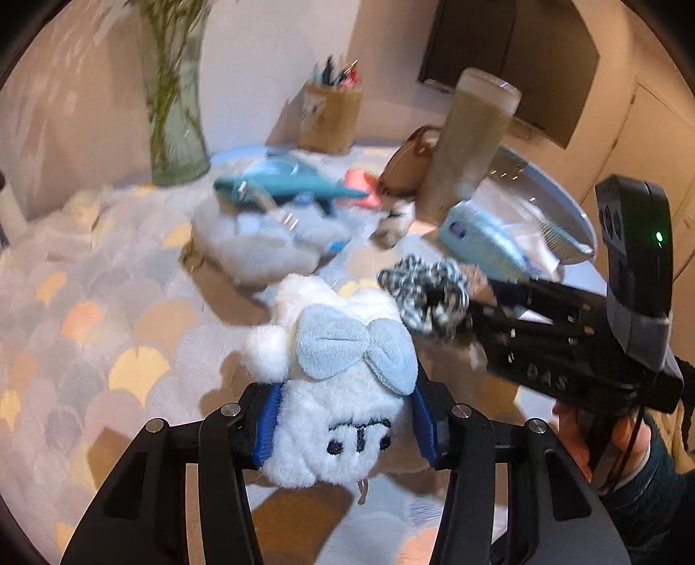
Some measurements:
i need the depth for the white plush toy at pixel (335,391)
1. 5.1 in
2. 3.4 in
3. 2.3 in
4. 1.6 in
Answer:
2.
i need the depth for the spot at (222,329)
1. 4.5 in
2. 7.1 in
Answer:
2.
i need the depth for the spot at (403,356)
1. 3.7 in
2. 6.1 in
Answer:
1.
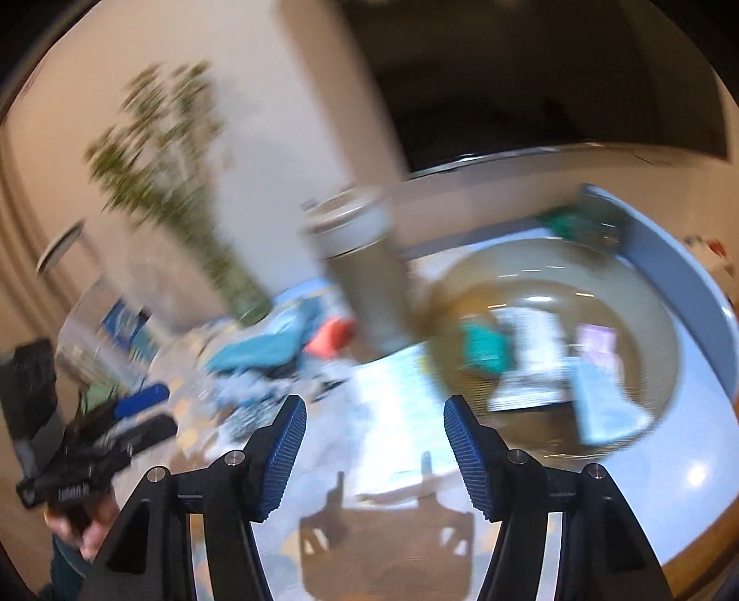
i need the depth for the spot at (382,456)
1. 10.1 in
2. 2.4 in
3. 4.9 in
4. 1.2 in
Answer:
1.
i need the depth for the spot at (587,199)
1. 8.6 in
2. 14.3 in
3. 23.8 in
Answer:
2.
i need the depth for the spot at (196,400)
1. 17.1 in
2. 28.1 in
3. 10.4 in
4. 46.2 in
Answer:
1.
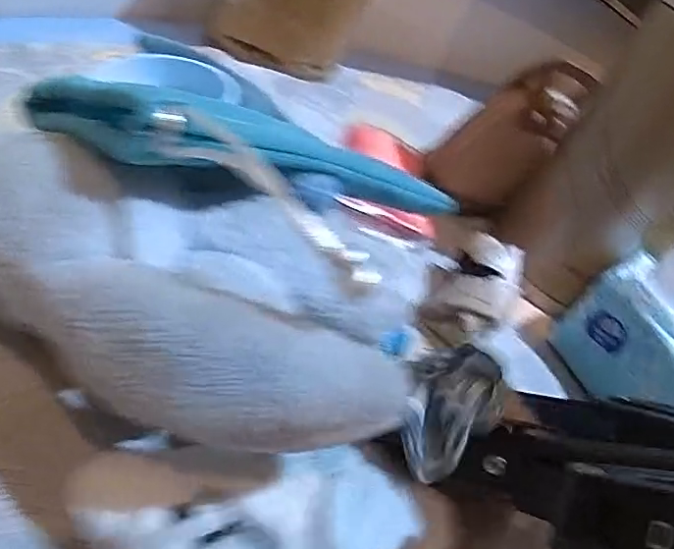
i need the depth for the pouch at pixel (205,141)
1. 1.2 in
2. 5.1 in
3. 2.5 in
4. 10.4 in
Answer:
2.
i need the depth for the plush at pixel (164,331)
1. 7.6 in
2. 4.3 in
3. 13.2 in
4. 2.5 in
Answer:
2.
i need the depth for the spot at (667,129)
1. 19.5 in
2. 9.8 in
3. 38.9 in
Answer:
2.
